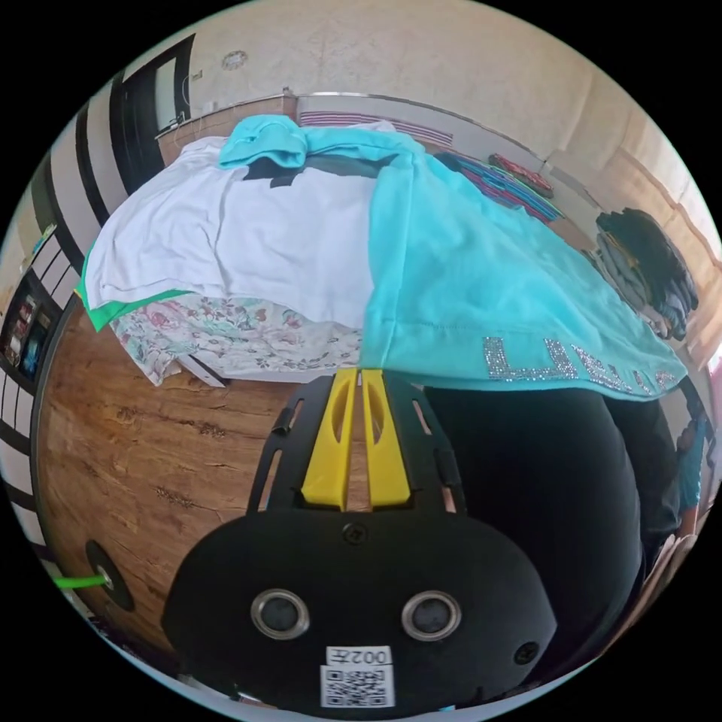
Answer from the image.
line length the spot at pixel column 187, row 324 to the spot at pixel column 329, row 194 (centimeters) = 32.4
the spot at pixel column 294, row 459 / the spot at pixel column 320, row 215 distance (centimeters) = 20.1
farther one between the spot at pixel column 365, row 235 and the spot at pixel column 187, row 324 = spot at pixel column 187, row 324
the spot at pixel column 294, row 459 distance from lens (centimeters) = 7.1
